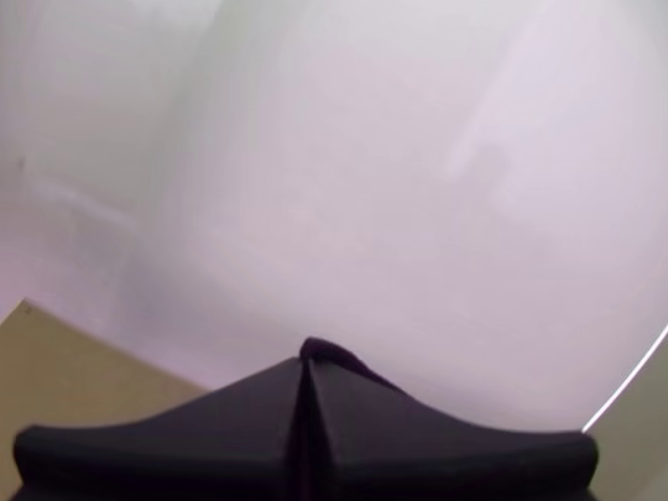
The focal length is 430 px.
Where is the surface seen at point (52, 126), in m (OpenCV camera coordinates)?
(-0.504, -0.228, 0.627)

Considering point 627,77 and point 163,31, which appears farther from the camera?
point 627,77

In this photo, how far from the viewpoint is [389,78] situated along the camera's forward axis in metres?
0.670

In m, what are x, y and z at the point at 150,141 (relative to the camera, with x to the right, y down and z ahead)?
(-0.311, -0.188, 0.664)

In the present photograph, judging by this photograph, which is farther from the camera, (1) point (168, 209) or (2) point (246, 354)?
(2) point (246, 354)

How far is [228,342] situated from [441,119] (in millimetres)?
585

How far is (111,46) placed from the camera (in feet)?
1.944

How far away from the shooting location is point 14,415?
1.416ft

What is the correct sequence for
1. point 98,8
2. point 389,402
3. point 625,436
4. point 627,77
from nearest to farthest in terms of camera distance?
point 389,402
point 98,8
point 627,77
point 625,436

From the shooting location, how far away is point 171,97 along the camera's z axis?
0.640 metres

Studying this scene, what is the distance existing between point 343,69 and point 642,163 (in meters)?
0.702

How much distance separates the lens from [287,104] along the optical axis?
66.9cm

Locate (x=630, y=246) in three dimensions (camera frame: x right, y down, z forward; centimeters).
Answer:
(71.5, -1.2, 84.8)

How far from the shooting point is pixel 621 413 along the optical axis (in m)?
1.098

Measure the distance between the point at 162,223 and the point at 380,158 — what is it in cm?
40.0

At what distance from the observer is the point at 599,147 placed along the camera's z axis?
0.748 metres

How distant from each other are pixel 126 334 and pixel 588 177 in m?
1.014

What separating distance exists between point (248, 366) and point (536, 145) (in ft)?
2.384

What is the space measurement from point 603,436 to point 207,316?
1304mm

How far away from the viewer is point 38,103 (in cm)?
60.6

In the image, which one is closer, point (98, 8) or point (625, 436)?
point (98, 8)

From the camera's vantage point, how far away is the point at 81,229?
704mm

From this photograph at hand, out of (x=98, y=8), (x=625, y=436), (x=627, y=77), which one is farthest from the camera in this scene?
(x=625, y=436)
